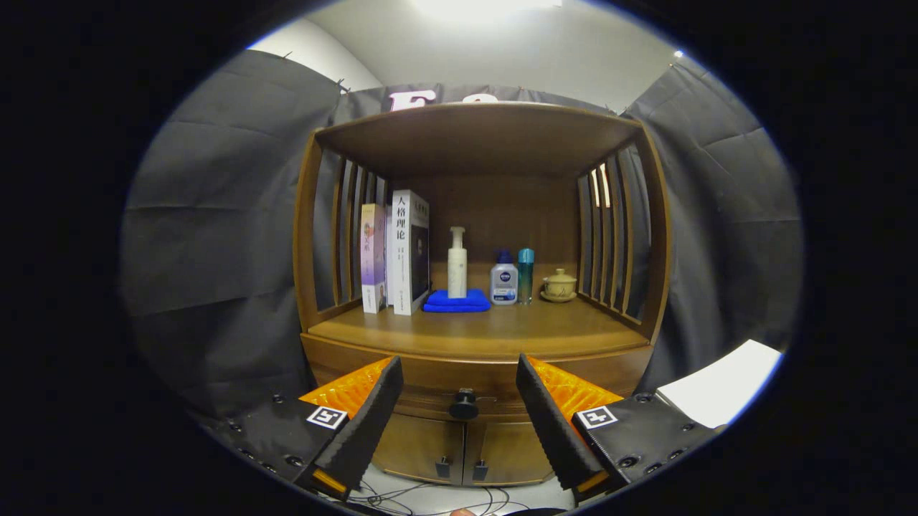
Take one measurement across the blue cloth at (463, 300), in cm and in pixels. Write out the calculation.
Physical span ≈ 12.2 cm
Edges: (427, 300), (488, 300)
Span in pixels = 488 − 427 = 61 px
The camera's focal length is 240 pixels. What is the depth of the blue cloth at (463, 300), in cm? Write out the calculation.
Distance = focal length × physical span ÷ span in pixels = 240 × 12.2 ÷ 61 = 48.0 cm
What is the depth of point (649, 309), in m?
0.26
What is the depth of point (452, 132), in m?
0.34
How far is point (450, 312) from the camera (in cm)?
45.2
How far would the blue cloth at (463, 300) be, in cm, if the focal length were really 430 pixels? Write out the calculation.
Distance = focal length × physical span ÷ span in pixels = 430 × 12.2 ÷ 61 = 86.0 cm
